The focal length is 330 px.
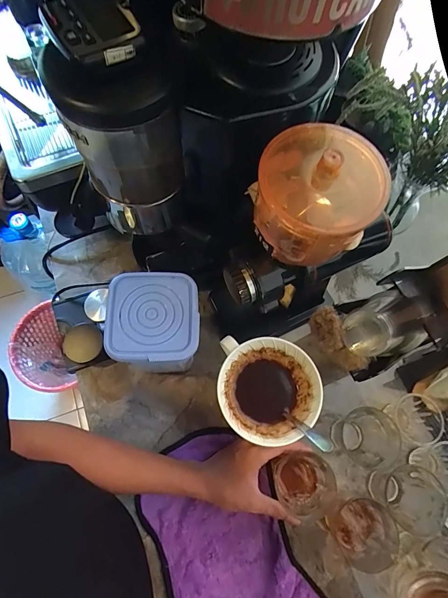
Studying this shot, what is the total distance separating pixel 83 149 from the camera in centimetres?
31.3

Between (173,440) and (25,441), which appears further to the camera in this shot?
(173,440)

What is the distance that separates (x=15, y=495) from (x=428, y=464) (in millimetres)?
533

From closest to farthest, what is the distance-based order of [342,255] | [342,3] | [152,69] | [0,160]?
[342,3]
[152,69]
[342,255]
[0,160]

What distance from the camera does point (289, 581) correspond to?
17.58 inches

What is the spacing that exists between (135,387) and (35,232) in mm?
852

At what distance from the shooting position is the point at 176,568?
454mm

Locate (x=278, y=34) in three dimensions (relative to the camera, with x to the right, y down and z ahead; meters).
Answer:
(0.037, -0.179, 0.225)

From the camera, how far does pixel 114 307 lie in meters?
0.384

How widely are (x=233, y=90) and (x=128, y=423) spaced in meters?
0.470

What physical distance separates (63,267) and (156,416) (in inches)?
12.45

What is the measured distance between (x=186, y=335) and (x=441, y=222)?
58.3cm

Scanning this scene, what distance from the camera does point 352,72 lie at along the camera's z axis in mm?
692

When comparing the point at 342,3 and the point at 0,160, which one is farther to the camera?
the point at 0,160

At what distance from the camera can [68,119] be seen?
0.915 ft

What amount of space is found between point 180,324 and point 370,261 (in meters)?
0.432

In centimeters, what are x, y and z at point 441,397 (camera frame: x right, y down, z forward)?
(33.8, 15.3, 52.8)

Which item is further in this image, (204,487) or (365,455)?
(365,455)

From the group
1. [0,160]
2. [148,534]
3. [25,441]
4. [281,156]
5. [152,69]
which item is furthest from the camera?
[0,160]

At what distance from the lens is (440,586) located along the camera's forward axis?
0.358 metres

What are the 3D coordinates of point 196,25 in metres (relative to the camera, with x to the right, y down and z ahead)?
(-0.025, -0.250, 0.302)

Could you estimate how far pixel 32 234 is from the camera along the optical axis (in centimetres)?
111.7

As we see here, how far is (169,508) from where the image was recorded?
0.476m
